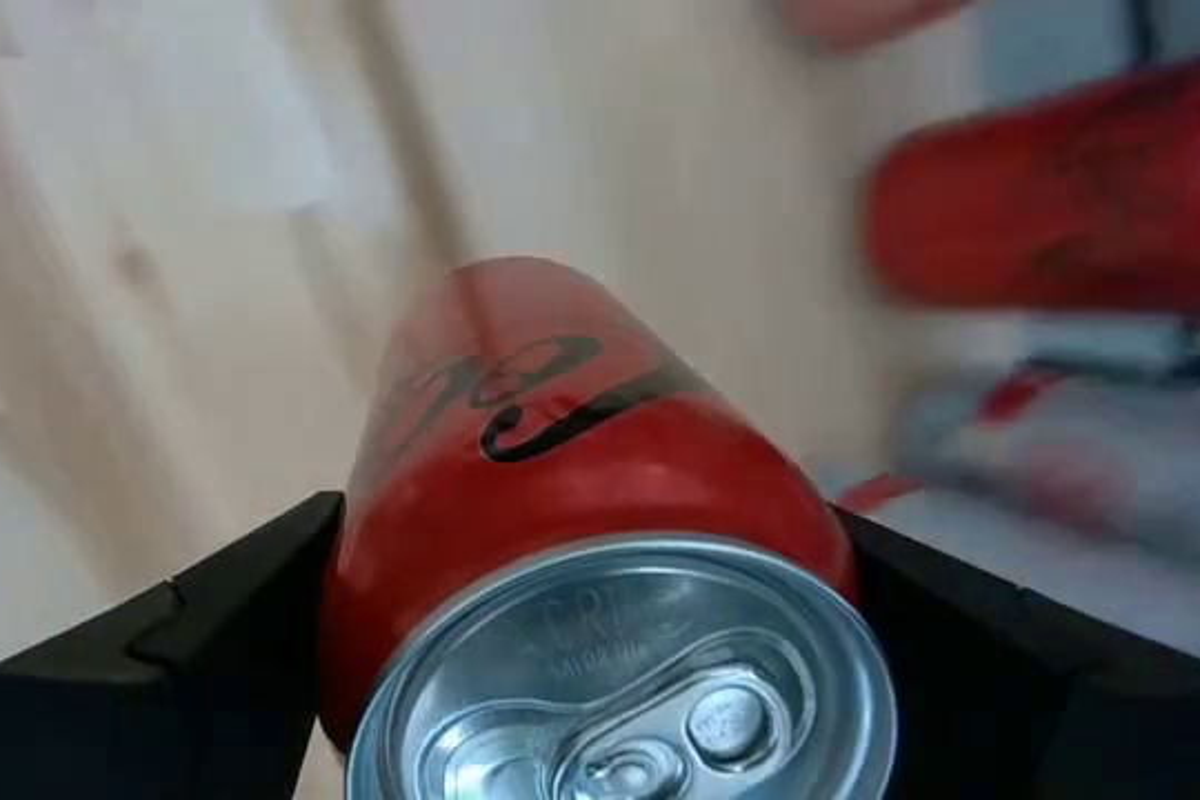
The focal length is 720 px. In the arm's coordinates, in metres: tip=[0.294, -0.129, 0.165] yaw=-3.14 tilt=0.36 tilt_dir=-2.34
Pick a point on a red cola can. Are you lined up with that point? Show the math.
Red cola can: pixel (598, 641)
Going straight down, the gripper lands at: (577, 525)
Error right in the picture: about -0.012 m (measured in the arm's xy plane; from this camera angle, the point appears right of the landing spot)
Error up in the picture: about -0.001 m
Picture right, in the arm's axes = (cos(yaw), sin(yaw)) = (cos(-3.14), sin(-3.14)) = (-1.000, -0.002)
Picture up, in the arm's axes = (-sin(yaw), cos(yaw)) = (0.002, -1.000)
Move = error right * picture right + error up * picture up = -0.012 * (-1.000, -0.002) + (-0.001) * (0.002, -1.000) = (0.012, 0.001) m
Goal = tip + move = (0.294, -0.129) + (0.012, 0.001) = (0.306, -0.128) m
Length of the move = sqrt(0.012^2 + 0.001^2) = 0.012 m
Lined up (within 0.02 m)? 0.012 < 0.02, so yes
